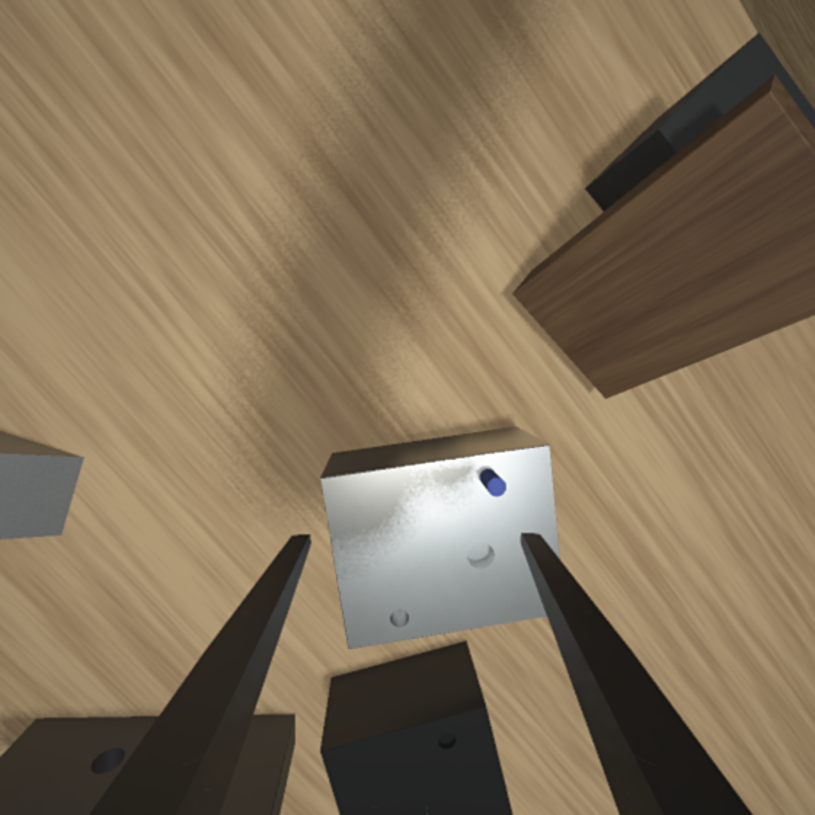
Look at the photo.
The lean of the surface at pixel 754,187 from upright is 38°.
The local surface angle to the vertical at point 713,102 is 90°.
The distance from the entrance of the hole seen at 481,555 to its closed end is 0.3 inches.
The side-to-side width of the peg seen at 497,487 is 0.4 inches.
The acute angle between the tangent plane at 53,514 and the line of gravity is 44°.
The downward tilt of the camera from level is 82°.
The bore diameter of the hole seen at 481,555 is 0.5 inches.
